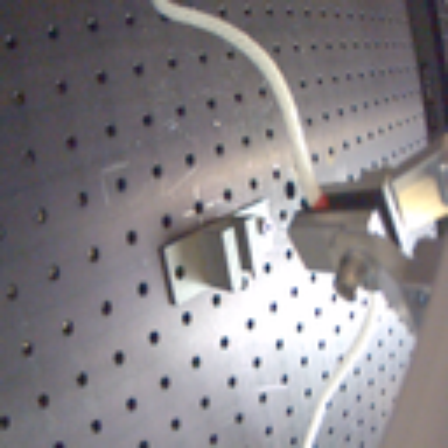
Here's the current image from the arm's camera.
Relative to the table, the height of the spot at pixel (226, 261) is 0.027 metres.
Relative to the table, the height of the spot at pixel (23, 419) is 0.000 metres.
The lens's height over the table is 0.200 metres.
